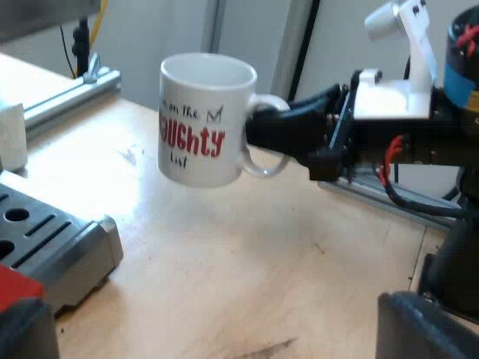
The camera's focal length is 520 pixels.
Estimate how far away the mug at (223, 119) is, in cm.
46.0
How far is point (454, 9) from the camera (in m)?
1.23
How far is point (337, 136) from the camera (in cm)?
37.6
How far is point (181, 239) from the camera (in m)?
0.53
